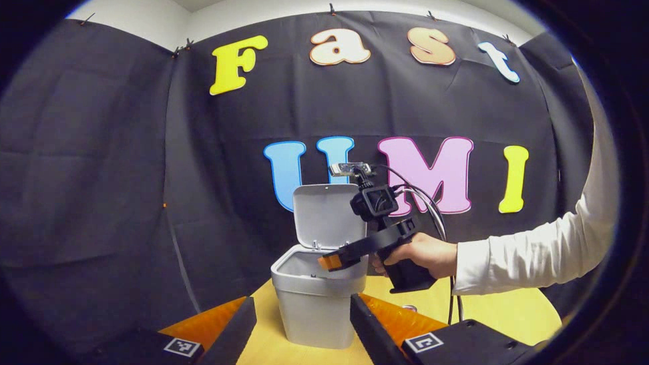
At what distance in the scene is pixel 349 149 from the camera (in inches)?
28.93

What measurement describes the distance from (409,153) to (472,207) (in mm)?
354

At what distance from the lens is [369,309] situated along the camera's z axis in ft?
0.38

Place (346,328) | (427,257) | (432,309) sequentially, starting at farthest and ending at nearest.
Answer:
(432,309), (346,328), (427,257)

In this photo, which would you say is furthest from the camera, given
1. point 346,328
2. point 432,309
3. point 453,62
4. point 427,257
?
point 453,62

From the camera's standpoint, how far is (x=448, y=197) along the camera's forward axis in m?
0.69

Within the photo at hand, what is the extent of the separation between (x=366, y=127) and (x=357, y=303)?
2.235 feet

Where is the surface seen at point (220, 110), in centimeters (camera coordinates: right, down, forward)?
(-42.5, -35.2, 77.4)

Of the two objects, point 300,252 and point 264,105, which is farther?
point 264,105

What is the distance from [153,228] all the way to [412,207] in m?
1.01

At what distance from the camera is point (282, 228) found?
0.84 meters

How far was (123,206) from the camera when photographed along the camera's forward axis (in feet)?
1.70

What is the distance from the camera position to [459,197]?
0.69 meters

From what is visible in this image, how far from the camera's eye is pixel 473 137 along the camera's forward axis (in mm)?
652

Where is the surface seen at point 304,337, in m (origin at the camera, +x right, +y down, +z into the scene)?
(-0.039, 0.476, 0.435)

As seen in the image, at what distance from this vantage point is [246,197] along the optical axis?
0.83 m

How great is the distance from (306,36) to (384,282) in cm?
120.7

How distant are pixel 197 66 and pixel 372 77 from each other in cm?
81.3

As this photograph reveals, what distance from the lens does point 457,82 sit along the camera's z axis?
638 mm

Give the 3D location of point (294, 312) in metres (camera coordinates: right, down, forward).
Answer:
(-0.065, 0.356, 0.423)

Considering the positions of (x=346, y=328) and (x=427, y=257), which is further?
(x=346, y=328)

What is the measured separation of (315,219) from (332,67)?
2.062 ft

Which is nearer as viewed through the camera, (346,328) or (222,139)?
(346,328)
